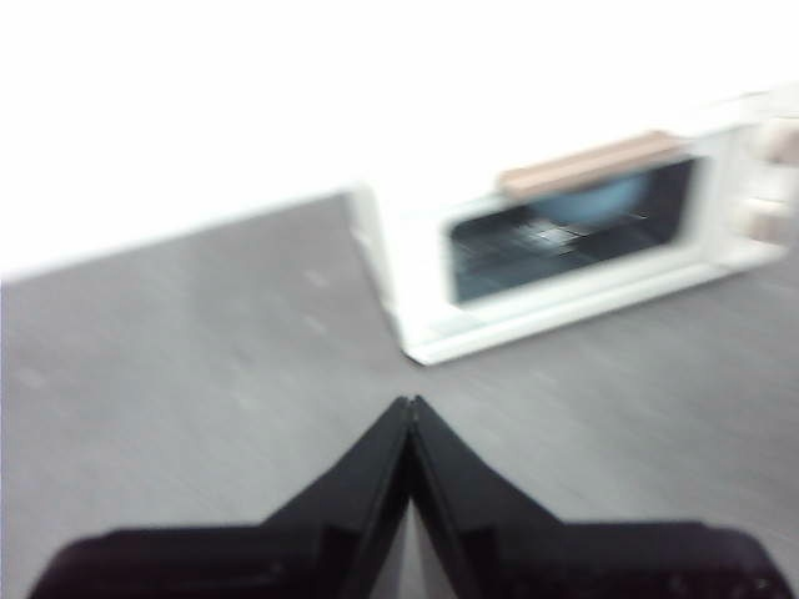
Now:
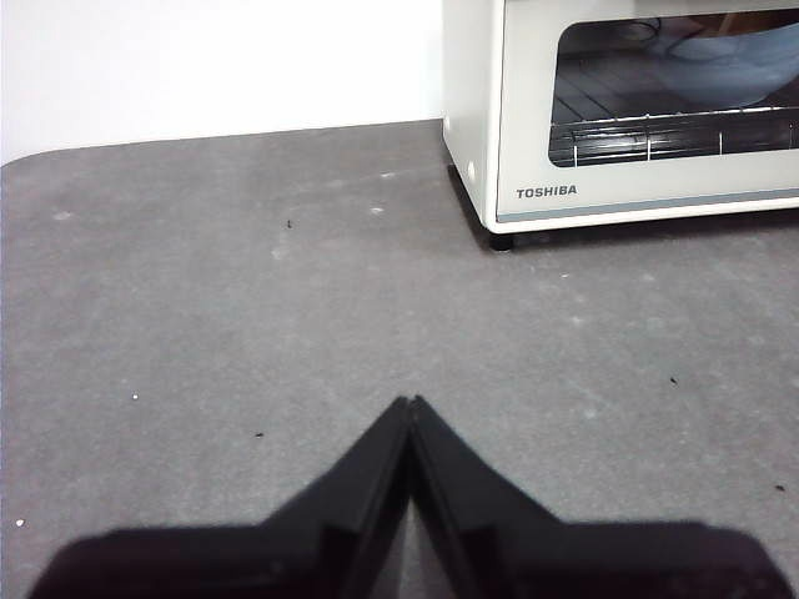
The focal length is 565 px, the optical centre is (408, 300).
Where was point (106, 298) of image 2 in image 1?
[104, 473]
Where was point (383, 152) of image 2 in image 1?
[306, 246]
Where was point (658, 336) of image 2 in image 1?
[549, 434]
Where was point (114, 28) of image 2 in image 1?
[28, 175]
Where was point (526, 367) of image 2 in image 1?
hidden
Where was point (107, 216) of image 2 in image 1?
[73, 371]
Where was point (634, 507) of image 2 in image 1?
out of view
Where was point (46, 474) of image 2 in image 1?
out of view
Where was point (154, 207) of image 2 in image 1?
[113, 353]
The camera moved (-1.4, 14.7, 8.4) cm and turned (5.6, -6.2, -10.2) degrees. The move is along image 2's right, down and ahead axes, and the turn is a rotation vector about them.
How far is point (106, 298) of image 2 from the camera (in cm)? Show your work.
In image 1: (104, 473)
Lens distortion: small
With the camera's turn undone = (104, 473) rotated by (-5.6, 6.2, 10.2) degrees = (142, 473)
Disparity in y = 473 - 298 = 175 px
Pixels from centre = 473 - 300 = 173 px
Depth = (focal length * move down - pixels from centre * move ahead) / disparity = (565 * 14.7 - 173 * 8.4) / 175 = (8305.5 - 1453.2) / 175 = 6852.3 / 175 = 39.2 cm
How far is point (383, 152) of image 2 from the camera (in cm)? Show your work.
In image 1: (306, 246)
Lens distortion: small
With the camera's turn undone = (306, 246) rotated by (-5.6, 6.2, 10.2) degrees = (374, 290)
Disparity in y = 290 - 152 = 138 px
Pixels from centre = 290 - 300 = -10 px
Depth = (focal length * move down - pixels from centre * move ahead) / disparity = (565 * 14.7 - (-10) * 8.4) / 138 = (8305.5 - (-84)) / 138 = 8389.5 / 138 = 60.8 cm
